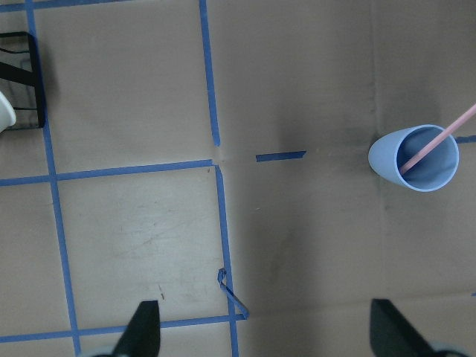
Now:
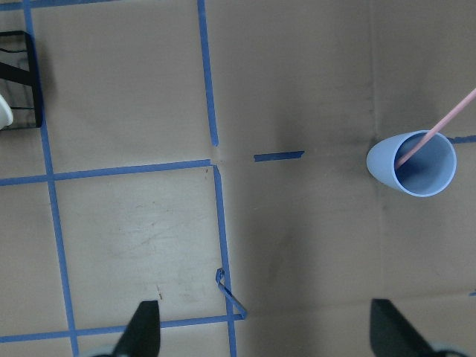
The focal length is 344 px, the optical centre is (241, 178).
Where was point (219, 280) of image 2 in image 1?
[221, 280]
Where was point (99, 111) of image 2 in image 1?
[101, 112]
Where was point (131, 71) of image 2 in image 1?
[133, 72]
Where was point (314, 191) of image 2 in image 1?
[316, 191]
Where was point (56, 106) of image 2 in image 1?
[58, 107]
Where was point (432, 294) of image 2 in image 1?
[434, 294]
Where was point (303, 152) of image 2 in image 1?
[304, 152]
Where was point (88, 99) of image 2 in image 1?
[91, 99]
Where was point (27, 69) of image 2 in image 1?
[30, 70]
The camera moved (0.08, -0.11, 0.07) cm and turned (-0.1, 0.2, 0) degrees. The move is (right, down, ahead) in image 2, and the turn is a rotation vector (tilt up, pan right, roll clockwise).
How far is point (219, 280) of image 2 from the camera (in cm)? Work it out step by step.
Same point in image 1: (221, 280)
Lens distortion: small
Corrected for the turn = (221, 280) rotated by (0.1, -0.2, 0) degrees = (220, 279)
Disparity in x = 220 - 219 = 1 px, too small to triangulate
Estimated depth ≈ 51.9 cm
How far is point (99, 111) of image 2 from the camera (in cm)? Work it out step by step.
Same point in image 1: (101, 112)
Lens distortion: small
Corrected for the turn = (101, 112) rotated by (0.1, -0.2, 0) degrees = (100, 111)
Disparity in x = 100 - 99 = 1 px, too small to triangulate
Estimated depth ≈ 48.8 cm
